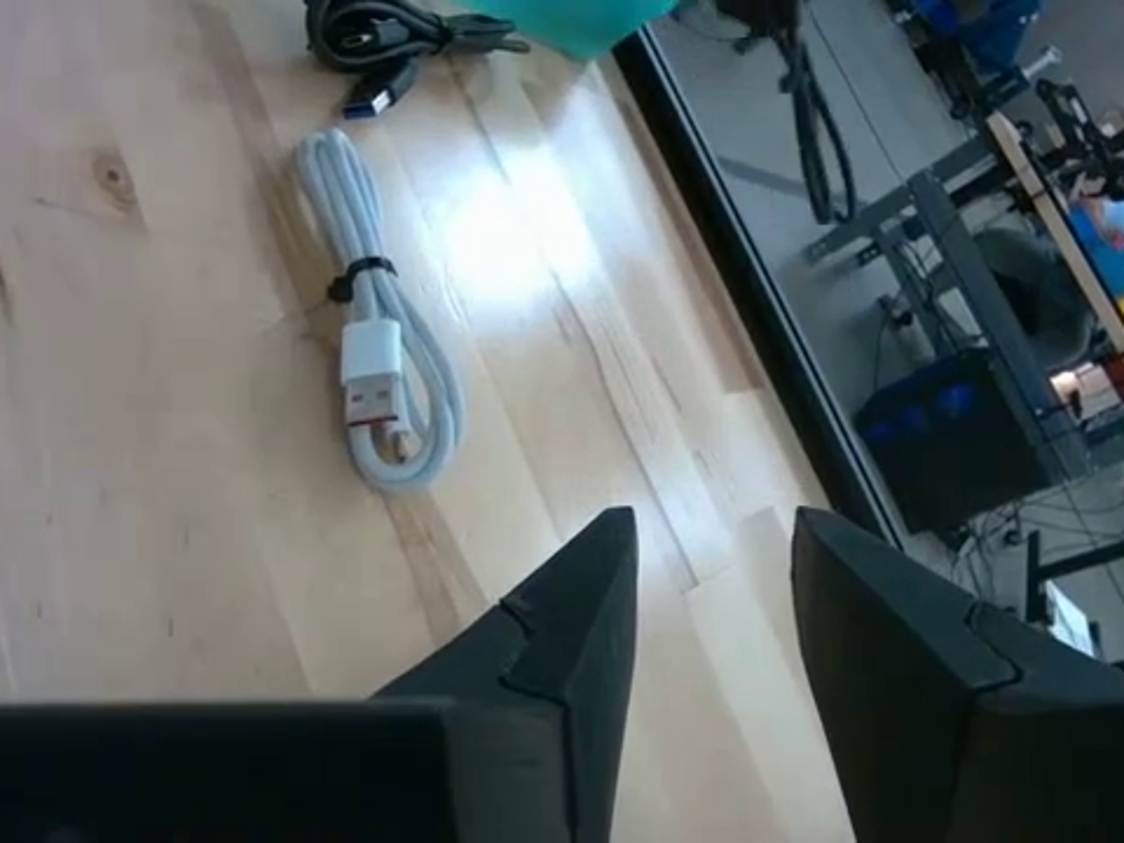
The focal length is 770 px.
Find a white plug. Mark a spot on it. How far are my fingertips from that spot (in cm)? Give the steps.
Where the fingertips would meet: pixel (729, 545), depth ≈ 10.9 cm
White plug: pixel (371, 373), depth ≈ 18.7 cm
Ahead = object depth - fingertip depth = 18.7 - 10.9 = 7.8 cm
Right of the fingertips ≈ -8.0 cm
Down from the fingertips ≈ -2.9 cm
Distance = √(ahead² + right² + down²) = √(7.8² + (-8.0)² + (-2.9)²) = 11.5 cm
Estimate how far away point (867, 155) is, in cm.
361.5
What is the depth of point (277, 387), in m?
0.189
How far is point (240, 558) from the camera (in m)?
0.165
